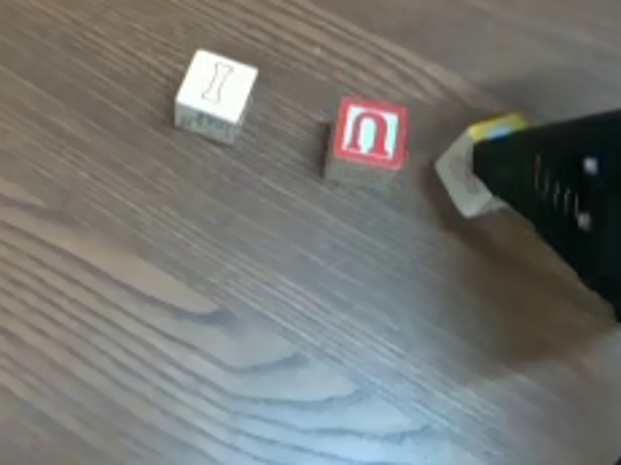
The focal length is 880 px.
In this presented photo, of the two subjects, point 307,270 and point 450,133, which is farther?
point 450,133

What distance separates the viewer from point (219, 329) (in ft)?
1.289

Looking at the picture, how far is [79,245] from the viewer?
394 mm

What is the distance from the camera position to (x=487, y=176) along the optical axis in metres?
0.374

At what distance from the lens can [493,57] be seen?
0.452m

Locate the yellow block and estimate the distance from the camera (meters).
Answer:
(463, 176), 0.409 meters

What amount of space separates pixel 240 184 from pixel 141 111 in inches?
2.39

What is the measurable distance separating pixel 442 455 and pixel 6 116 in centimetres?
25.0

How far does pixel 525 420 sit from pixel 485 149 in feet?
0.391

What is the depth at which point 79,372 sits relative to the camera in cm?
37.8

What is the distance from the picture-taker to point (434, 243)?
0.419m

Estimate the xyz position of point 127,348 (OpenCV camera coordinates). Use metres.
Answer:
(-0.081, 0.051, 0.384)

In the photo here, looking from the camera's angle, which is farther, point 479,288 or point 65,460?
point 479,288

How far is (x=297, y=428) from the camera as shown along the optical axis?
1.266 ft

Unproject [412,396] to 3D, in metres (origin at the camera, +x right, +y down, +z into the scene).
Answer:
(0.042, 0.070, 0.397)

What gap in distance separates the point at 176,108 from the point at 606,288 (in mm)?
193

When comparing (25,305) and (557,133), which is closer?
(557,133)

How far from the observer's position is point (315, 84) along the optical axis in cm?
43.4
